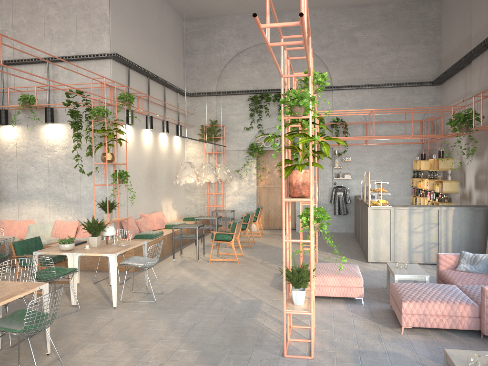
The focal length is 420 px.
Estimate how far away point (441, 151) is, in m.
10.46
